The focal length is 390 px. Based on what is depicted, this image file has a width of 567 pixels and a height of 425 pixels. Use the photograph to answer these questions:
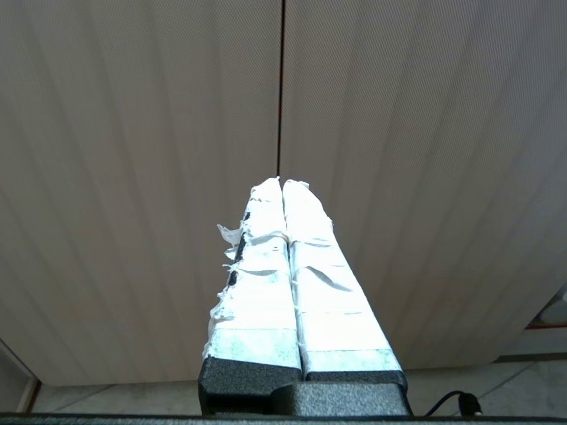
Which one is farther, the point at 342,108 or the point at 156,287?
the point at 156,287

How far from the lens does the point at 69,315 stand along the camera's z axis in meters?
0.71

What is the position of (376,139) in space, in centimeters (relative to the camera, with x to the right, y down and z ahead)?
(12.0, -9.6, 51.5)

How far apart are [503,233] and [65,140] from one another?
0.68 meters

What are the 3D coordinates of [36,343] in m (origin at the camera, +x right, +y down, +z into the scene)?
(-0.529, 0.280, 0.767)

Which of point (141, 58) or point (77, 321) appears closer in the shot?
point (141, 58)

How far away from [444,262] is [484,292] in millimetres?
152

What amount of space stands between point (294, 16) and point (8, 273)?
2.001 ft

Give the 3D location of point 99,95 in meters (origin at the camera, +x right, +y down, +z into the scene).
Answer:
(-0.215, -0.137, 0.431)

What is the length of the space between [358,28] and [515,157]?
0.30 m

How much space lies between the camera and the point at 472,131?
0.52m

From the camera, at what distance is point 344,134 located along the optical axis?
50.5cm

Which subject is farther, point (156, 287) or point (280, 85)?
point (156, 287)

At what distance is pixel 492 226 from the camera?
0.65m

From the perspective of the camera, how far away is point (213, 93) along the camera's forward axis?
0.45 metres

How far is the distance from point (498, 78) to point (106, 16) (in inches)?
17.61

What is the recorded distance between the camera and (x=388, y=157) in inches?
21.17

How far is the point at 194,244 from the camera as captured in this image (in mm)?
612

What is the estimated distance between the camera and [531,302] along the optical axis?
820 millimetres

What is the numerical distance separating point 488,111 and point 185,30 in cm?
38.2

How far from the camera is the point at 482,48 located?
0.45m
